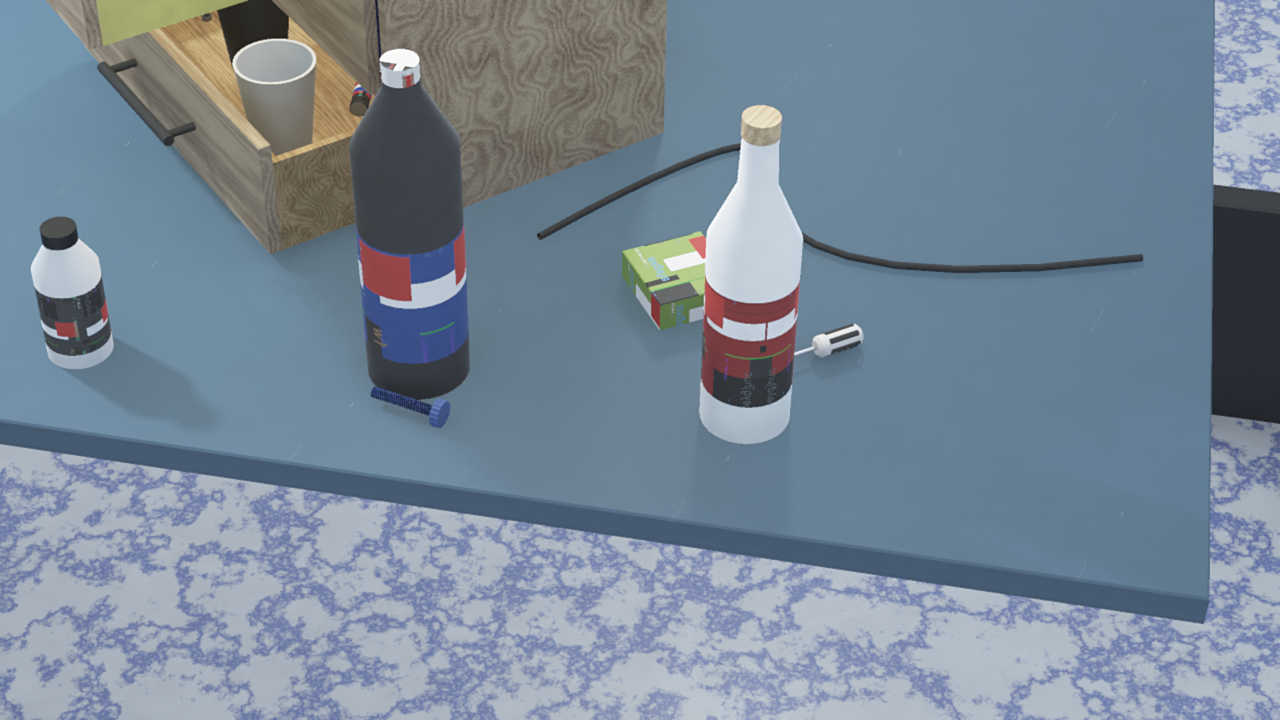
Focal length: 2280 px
Estimate the camera's range to the bottle at (x=751, y=295). Approx. 1.8 meters
Estimate the camera's range to the spot at pixel (x=143, y=288). Approx. 2.0 meters
Estimate the camera's range to the spot at pixel (x=1036, y=146). Approx. 2.2 meters
